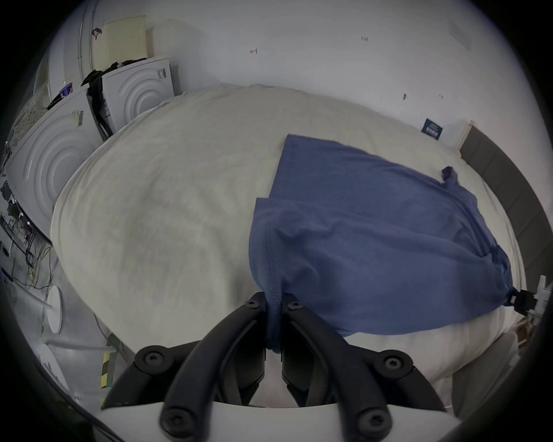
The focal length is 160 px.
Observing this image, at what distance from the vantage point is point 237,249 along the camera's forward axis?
16.4cm

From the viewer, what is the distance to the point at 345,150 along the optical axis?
293 millimetres

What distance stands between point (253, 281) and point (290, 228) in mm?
65

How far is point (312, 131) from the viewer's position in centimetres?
33.8

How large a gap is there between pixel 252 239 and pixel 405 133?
0.810m

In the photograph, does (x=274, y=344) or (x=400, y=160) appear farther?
(x=400, y=160)

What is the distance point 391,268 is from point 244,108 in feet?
1.795

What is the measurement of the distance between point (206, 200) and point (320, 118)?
416mm

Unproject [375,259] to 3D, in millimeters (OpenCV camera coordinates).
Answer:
(114, 44, 163)

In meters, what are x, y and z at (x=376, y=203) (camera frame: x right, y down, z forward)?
(0.148, -0.027, 0.215)

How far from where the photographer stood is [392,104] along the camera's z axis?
0.699m

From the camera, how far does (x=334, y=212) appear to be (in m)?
0.195

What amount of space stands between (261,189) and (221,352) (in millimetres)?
193

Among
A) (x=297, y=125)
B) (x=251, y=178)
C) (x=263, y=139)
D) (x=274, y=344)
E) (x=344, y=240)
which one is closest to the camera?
(x=274, y=344)

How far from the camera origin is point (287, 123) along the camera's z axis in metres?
0.362

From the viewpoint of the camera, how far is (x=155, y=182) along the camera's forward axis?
0.218m

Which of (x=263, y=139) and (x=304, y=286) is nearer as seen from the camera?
(x=304, y=286)

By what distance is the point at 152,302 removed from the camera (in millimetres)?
122

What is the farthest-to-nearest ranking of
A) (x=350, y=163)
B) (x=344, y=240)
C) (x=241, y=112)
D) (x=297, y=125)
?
(x=241, y=112)
(x=297, y=125)
(x=350, y=163)
(x=344, y=240)

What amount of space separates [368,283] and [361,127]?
0.486 meters

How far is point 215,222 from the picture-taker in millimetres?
182

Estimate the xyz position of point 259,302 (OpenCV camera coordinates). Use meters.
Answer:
(-0.011, 0.051, 0.094)

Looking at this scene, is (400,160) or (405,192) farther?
(400,160)
